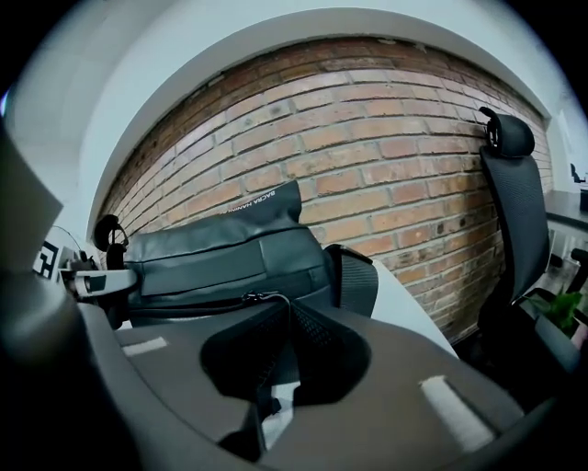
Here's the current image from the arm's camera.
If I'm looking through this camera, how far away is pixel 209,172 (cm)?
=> The depth is 36.4 cm.
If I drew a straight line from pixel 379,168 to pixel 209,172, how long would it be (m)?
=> approx 0.470 m
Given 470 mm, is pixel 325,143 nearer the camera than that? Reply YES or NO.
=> YES.
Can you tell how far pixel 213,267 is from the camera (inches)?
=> 4.8 in or so.
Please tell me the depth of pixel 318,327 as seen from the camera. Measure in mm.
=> It's roughly 77 mm from the lens.
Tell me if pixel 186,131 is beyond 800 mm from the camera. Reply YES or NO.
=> NO.
